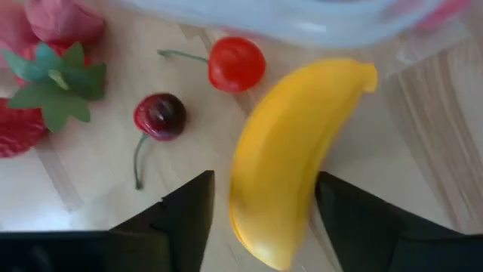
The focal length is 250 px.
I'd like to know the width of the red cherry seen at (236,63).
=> 2.5 centimeters
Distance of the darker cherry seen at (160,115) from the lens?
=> 10.9 centimeters
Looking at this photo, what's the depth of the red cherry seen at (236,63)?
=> 10.2 centimeters
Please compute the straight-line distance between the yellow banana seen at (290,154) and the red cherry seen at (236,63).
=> 4.4 centimeters
